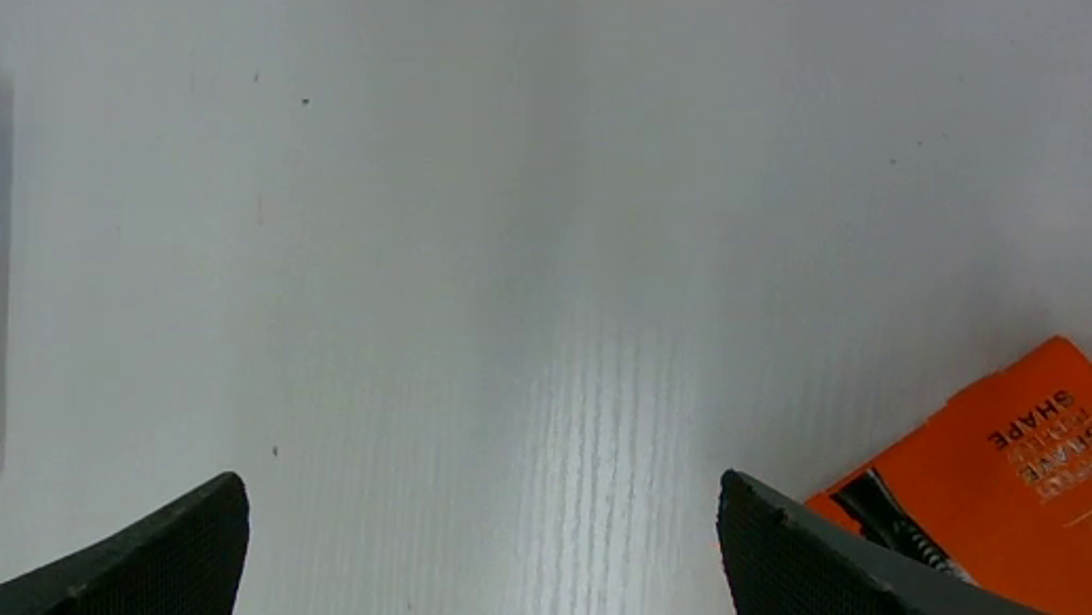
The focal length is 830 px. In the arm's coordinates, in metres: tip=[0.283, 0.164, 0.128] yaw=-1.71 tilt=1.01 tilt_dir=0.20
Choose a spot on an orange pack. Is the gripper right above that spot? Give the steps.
Orange pack: pixel (1029, 489)
Going straight down, the gripper lands at: (662, 465)
Error right in the picture ≈ 0.093 m
Error up in the picture ≈ -0.004 m
Picture right, in the arm's axes = (cos(yaw), sin(yaw)) = (cos(-1.71), sin(-1.71)) = (-0.139, -0.990)
Picture up, in the arm's axes = (-sin(yaw), cos(yaw)) = (0.990, -0.139)
Move = error right · picture right + error up · picture up = 0.093 · (-0.139, -0.990) + (-0.004) · (0.990, -0.139) = (-0.017, -0.092) m
Goal = tip + move = (0.283, 0.164) + (-0.017, -0.092) = (0.266, 0.072) m
Length of the move = √((-0.017)² + (-0.092)²) = 0.094 m
Lined up (within 0.02 m)? 0.094 ≥ 0.02, so no
